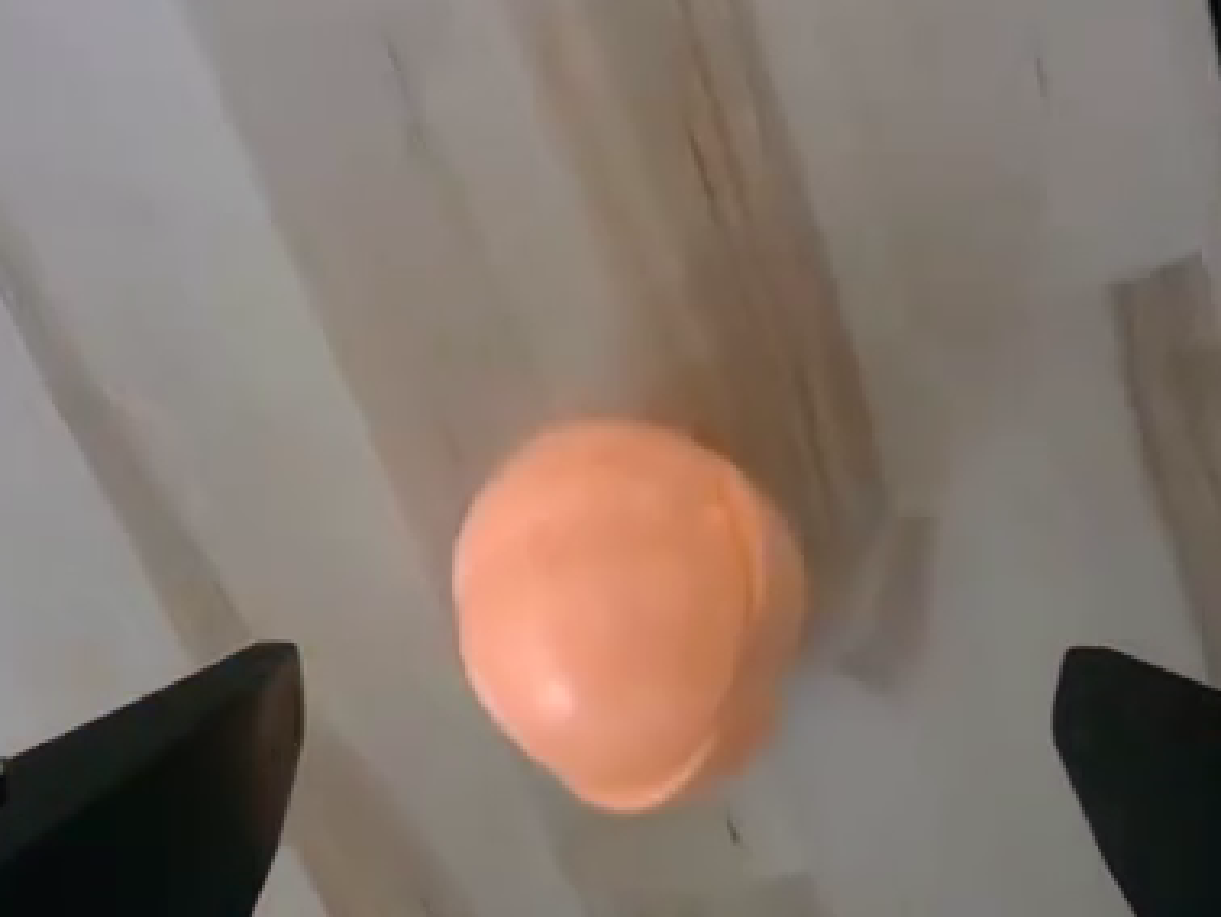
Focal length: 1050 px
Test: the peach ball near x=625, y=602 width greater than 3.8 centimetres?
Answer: Yep.
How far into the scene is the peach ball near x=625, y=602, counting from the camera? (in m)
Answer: 0.147
